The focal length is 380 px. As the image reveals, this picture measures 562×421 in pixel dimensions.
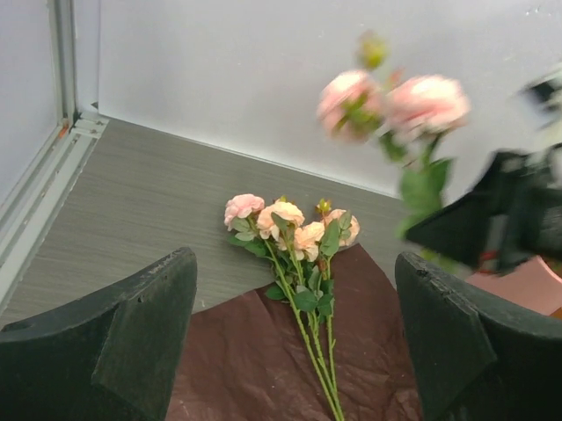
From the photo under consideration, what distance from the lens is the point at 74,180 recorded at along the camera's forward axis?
65.9 centimetres

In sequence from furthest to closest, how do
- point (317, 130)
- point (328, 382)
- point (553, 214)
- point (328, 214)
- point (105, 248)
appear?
1. point (317, 130)
2. point (328, 214)
3. point (105, 248)
4. point (328, 382)
5. point (553, 214)

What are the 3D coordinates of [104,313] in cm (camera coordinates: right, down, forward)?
(-3.9, 2.3, 8.5)

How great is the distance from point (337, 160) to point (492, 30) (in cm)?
38.9

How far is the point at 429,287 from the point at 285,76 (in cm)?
68.7

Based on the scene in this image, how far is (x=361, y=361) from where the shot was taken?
0.602 meters

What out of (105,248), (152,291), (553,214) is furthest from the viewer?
(105,248)

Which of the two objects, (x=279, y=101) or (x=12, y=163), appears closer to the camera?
(x=12, y=163)

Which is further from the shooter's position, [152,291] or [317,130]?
[317,130]

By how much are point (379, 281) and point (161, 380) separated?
660 millimetres

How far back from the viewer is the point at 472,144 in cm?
84.0

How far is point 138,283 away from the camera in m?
0.107

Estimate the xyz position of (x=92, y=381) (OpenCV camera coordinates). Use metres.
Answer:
(-0.038, 0.034, 0.077)

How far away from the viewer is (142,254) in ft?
1.990

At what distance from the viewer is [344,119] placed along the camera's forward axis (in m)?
0.391

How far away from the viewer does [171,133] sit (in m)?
0.816

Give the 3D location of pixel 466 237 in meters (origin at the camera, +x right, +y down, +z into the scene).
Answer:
(0.158, 0.023, 0.314)

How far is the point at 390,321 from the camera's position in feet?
2.205

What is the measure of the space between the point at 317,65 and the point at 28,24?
1.518 feet

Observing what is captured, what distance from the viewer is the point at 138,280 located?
0.110 metres

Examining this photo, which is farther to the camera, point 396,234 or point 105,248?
point 396,234

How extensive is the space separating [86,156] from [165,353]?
2.244ft

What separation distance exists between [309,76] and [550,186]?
538 millimetres
